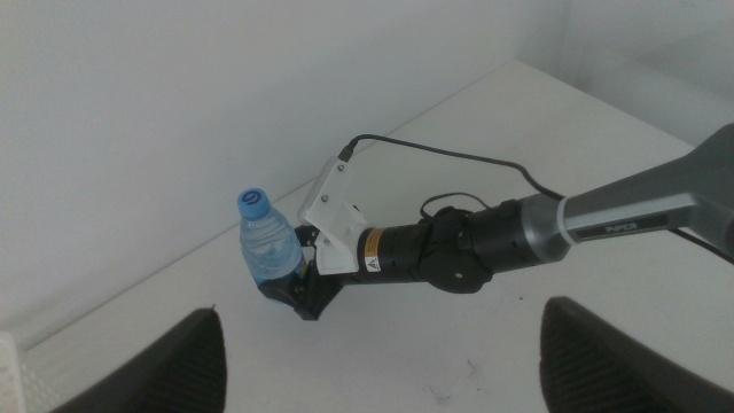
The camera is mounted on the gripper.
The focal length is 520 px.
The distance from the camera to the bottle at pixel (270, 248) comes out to 55.0 centimetres.
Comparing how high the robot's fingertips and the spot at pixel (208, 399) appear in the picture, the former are higher.
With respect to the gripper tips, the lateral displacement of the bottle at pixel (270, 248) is 10.6 centimetres left.
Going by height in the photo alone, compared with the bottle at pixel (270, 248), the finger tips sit lower.
